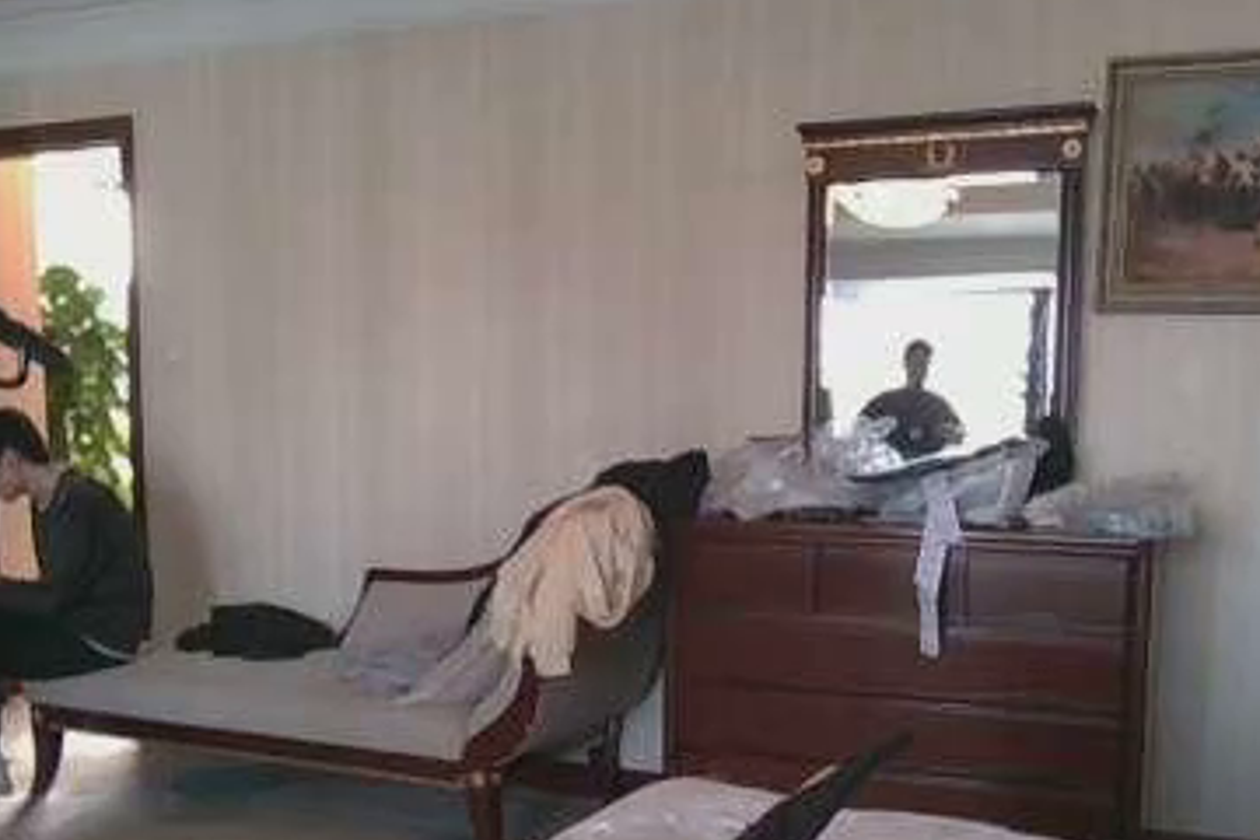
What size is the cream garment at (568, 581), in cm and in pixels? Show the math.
Actual size ≈ 47.7 cm
Opposite edges: (502, 648), (641, 509)
Apparent size = sqrt((641 - 502)^2 + (648 - 509)^2) = 197 px
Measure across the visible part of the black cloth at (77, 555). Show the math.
Actual size ≈ 40.2 cm
Opposite edges: (53, 618), (103, 488)
Apparent size = sqrt((103 - 53)^2 + (618 - 488)^2) = 139 px
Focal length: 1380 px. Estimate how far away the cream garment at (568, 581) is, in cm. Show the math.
Distance from the camera = focal length * actual size / apparent size = 1380 * 47.7 / 197 = 334.1 cm
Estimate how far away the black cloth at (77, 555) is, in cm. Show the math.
Distance from the camera = focal length * actual size / apparent size = 1380 * 40.2 / 139 = 399.1 cm
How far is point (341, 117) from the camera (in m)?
4.28
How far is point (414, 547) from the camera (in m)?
4.35
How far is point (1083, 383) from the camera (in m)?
3.50
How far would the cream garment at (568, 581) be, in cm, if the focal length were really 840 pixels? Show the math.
Distance from the camera = focal length * actual size / apparent size = 840 * 47.7 / 197 = 203.4 cm
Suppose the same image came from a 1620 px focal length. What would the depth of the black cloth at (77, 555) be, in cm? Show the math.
Distance from the camera = focal length * actual size / apparent size = 1620 * 40.2 / 139 = 468.5 cm
